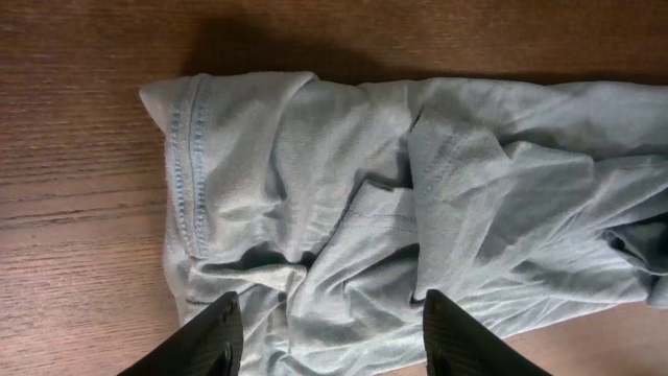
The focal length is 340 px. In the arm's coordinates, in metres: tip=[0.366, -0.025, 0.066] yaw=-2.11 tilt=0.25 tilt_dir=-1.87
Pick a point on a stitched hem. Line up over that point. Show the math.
Stitched hem: at (188, 157)
Going straight down, the gripper lands at: (301, 215)
Offset right in the image: about -0.041 m
Offset up in the image: about 0.031 m
Image right, in the arm's axes = (cos(yaw), sin(yaw)) = (cos(-2.11), sin(-2.11)) = (-0.513, -0.858)
Image up, in the arm's axes = (-sin(yaw), cos(yaw)) = (0.858, -0.513)
Move = offset right * image right + offset up * image up = -0.041 * (-0.513, -0.858) + 0.031 * (0.858, -0.513) = (0.048, 0.019) m
Goal = tip + move = (0.366, -0.025) + (0.048, 0.019) = (0.414, -0.006) m
Length of the move = sqrt(0.048^2 + 0.019^2) = 0.052 m
Lined up already (within 0.02 m)? 0.052 >= 0.02, so no
